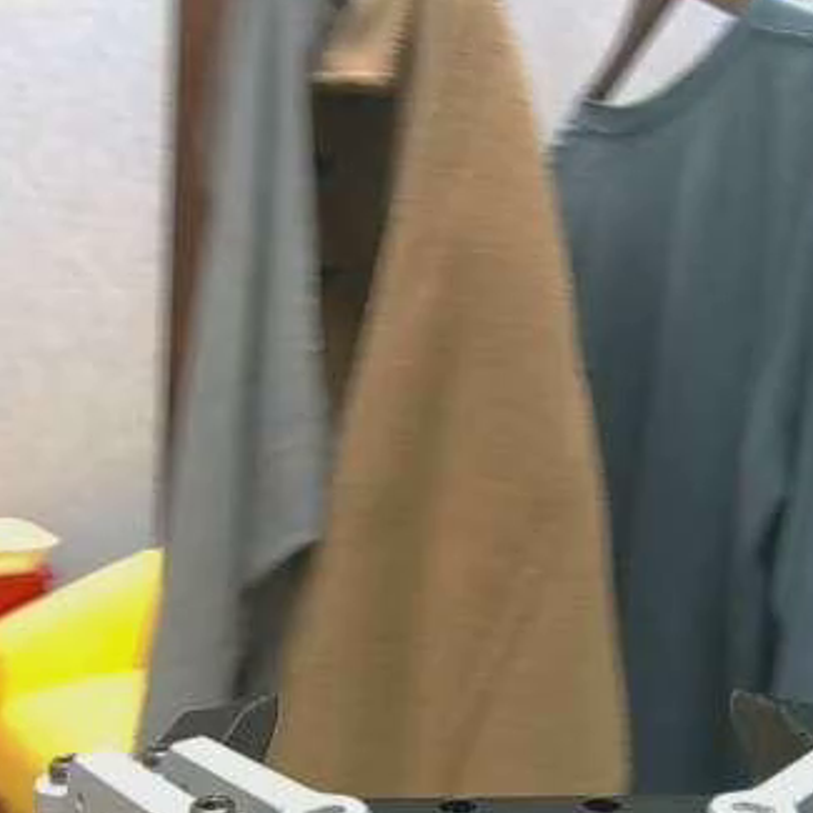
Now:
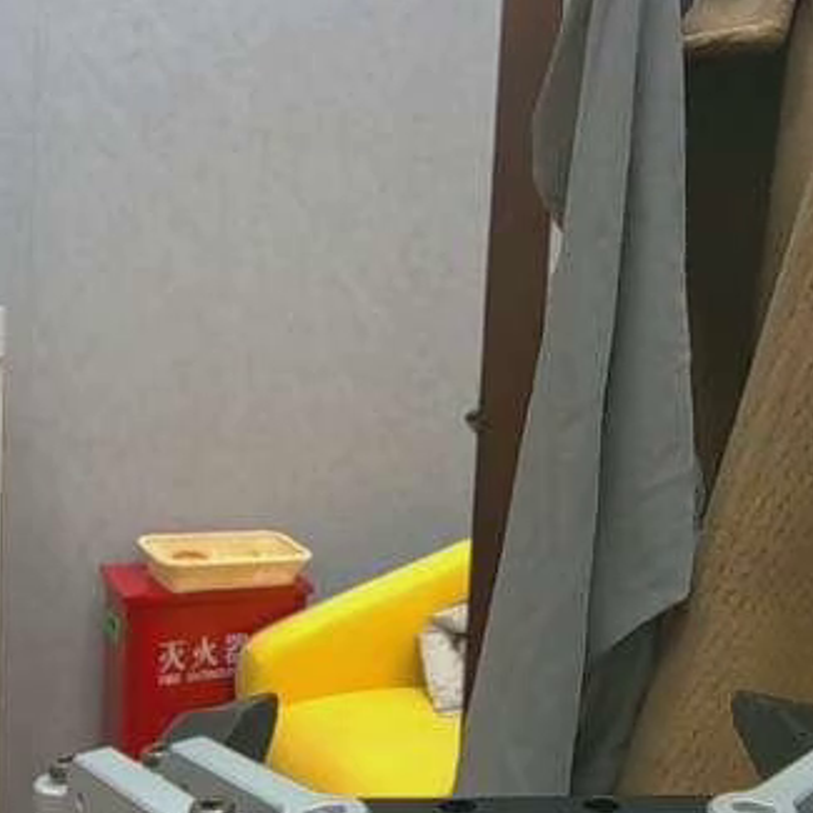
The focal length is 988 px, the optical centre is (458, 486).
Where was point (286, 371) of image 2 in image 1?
[23, 354]
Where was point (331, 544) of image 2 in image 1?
[78, 529]
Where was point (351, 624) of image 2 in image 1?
[92, 607]
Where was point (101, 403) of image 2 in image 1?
out of view
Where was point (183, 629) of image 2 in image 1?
out of view
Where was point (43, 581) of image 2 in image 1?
out of view
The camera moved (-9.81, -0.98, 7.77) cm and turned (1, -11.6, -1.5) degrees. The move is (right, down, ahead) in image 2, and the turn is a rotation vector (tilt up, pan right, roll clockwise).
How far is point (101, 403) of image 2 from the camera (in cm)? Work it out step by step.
Match in image 1: out of view, so can't triangulate
Depth ~ 182.2 cm
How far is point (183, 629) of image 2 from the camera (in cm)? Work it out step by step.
Match in image 1: out of view, so can't triangulate
Depth ~ 173.7 cm
